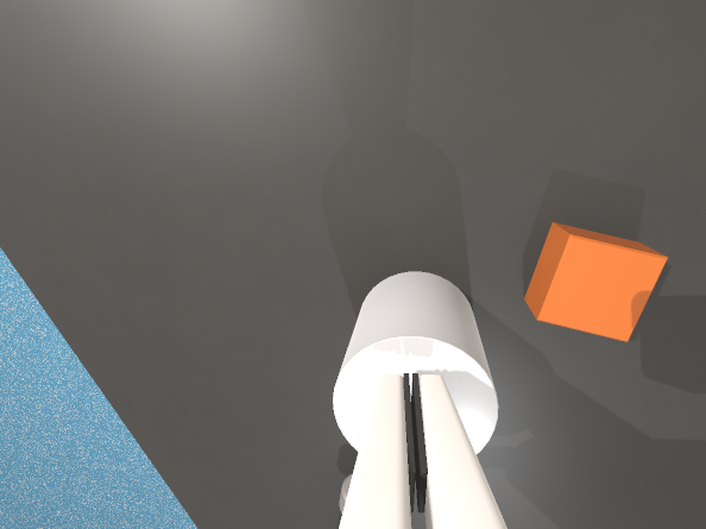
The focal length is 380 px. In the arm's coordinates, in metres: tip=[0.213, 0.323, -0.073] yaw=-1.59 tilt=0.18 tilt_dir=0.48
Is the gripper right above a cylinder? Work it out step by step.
Cylinder: pixel (421, 342)
Where the gripper would land: (410, 367)
Gap right in the image ≈ 0.003 m
Gap up in the image ≈ 0.009 m
Image right, in the arm's axes = (cos(yaw), sin(yaw)) = (cos(-1.59), sin(-1.59)) = (-0.019, -1.000)
Image up, in the arm's axes = (-sin(yaw), cos(yaw)) = (1.000, -0.019)
Move = gap right × image right + gap up × image up = 0.003 × (-0.019, -1.000) + 0.009 × (1.000, -0.019) = (0.009, -0.003) m
Target = tip + move = (0.213, 0.323) + (0.009, -0.003) = (0.222, 0.320) m
Length of the move = √(0.009² + (-0.003)²) = 0.009 m
Lined up (within 0.02 m)? 0.009 < 0.02, so yes
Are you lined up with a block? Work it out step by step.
Block: pixel (593, 282)
Where the gripper would land: (410, 367)
Gap right in the image ≈ 0.069 m
Gap up in the image ≈ 0.017 m
Image right, in the arm's axes = (cos(yaw), sin(yaw)) = (cos(-1.59), sin(-1.59)) = (-0.019, -1.000)
Image up, in the arm's axes = (-sin(yaw), cos(yaw)) = (1.000, -0.019)
Move = gap right × image right + gap up × image up = 0.069 × (-0.019, -1.000) + 0.017 × (1.000, -0.019) = (0.016, -0.069) m
Target = tip + move = (0.213, 0.323) + (0.016, -0.069) = (0.229, 0.254) m
Length of the move = √(0.016² + (-0.069)²) = 0.071 m
Lined up (within 0.02 m)? 0.071 ≥ 0.02, so no
